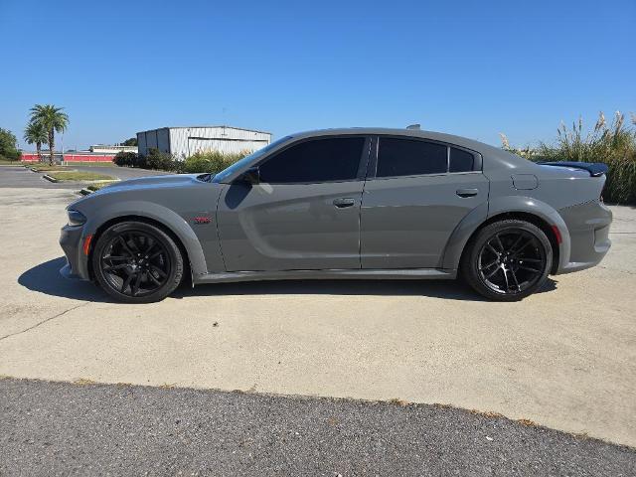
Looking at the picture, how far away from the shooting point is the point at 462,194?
165 inches

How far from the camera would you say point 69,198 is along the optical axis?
44.2 feet

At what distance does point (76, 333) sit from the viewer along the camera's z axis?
3564 millimetres

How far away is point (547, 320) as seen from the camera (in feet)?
12.6

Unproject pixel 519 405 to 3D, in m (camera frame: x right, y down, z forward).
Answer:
(1.10, 0.92, 2.61)

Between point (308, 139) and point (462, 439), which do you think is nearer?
point (462, 439)

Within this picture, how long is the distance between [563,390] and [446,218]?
179cm

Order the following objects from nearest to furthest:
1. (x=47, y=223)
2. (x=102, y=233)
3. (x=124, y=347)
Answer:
(x=124, y=347) < (x=102, y=233) < (x=47, y=223)

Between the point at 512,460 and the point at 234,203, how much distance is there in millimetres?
2869

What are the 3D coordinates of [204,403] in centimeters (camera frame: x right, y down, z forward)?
(-63, 91, 262)

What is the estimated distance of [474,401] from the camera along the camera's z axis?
2.64m

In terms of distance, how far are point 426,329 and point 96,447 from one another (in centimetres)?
237

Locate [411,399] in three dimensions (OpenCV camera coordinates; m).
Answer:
(0.53, 0.90, 2.66)

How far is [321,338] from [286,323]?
15.2 inches

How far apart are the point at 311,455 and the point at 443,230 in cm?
255

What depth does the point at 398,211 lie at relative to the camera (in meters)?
4.16

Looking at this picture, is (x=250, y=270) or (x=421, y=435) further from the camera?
(x=250, y=270)

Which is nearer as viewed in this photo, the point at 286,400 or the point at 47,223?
the point at 286,400

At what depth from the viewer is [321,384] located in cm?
284

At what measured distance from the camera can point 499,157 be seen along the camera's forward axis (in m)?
4.31

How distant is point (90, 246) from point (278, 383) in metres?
2.34

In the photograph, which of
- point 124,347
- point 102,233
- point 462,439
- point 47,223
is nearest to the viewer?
point 462,439

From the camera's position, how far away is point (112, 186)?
465cm
